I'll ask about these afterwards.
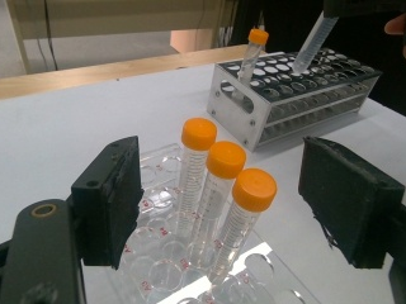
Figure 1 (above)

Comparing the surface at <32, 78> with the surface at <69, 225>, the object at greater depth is the surface at <32, 78>.
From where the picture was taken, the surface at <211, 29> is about 179.8 cm away.
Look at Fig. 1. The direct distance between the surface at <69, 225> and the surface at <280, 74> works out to 34.9 cm.
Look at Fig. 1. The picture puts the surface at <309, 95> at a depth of 34.0 cm.
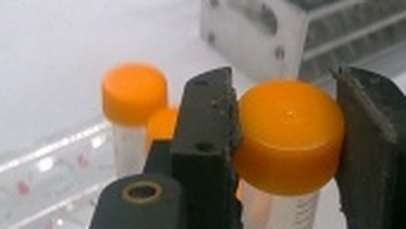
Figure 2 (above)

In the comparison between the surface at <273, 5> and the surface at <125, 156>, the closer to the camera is the surface at <125, 156>.
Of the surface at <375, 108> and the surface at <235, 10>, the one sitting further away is the surface at <235, 10>.
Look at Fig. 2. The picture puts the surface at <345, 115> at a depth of 9.7 cm.
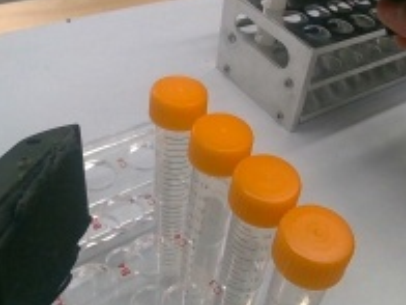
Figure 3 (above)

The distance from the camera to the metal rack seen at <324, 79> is 31.8 cm.
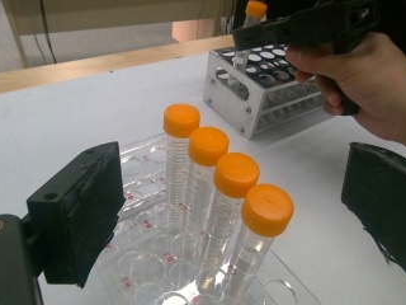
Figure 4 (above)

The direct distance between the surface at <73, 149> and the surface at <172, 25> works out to 229.0 cm.
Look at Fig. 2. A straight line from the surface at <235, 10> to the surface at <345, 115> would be 26.3 cm long.
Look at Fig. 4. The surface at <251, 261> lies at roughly 13.5 cm from the camera.
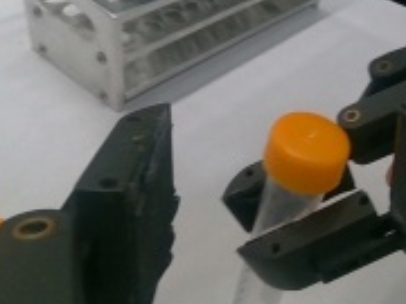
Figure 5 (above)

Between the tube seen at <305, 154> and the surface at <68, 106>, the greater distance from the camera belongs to the surface at <68, 106>.
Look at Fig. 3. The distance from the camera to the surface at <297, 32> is 30.7 cm.
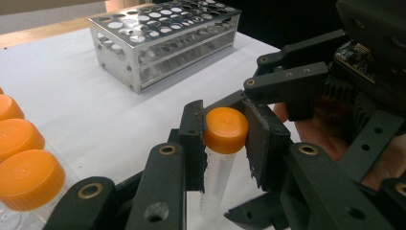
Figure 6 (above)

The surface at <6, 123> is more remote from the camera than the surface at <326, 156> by 2.3 cm.
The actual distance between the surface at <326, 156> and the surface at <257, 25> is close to 109.9 cm.
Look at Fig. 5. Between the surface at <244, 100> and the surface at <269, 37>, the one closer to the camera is the surface at <244, 100>.
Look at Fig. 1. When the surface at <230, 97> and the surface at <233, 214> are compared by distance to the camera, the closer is the surface at <233, 214>.
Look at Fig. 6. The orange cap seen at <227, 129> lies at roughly 9.8 cm from the camera.
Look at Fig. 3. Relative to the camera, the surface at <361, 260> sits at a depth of 26.0 cm.
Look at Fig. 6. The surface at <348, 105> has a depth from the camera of 11.6 cm.
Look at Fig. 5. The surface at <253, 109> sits 34.6 cm from the camera.
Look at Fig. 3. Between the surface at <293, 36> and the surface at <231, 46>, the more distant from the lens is the surface at <231, 46>.
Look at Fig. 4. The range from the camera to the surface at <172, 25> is 231.8 cm.
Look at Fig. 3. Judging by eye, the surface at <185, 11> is 47.5 cm from the camera.
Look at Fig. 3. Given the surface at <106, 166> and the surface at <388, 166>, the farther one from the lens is the surface at <388, 166>.
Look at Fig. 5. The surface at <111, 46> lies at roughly 29.8 cm from the camera.
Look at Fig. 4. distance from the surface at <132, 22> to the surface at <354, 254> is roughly 164.4 cm
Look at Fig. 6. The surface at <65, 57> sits 34.2 cm from the camera.
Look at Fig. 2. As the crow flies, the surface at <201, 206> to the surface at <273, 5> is 25.4 cm.
